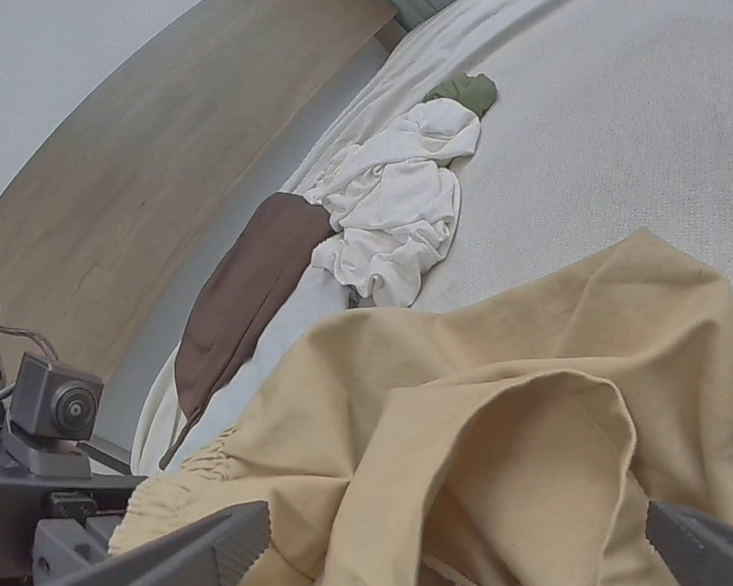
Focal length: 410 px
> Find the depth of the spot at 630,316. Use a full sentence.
Along the camera's viewing axis, the spot at 630,316 is 10.4 cm out.
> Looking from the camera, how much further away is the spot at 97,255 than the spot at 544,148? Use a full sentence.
The offset in depth of the spot at 97,255 relative to the spot at 544,148 is 49.3 cm.
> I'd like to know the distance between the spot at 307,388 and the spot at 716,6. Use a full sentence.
Measured point to point, the spot at 307,388 and the spot at 716,6 are 40.6 cm apart.
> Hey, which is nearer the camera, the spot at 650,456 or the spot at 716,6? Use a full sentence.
Between the spot at 650,456 and the spot at 716,6, the one more in the foreground is the spot at 650,456.
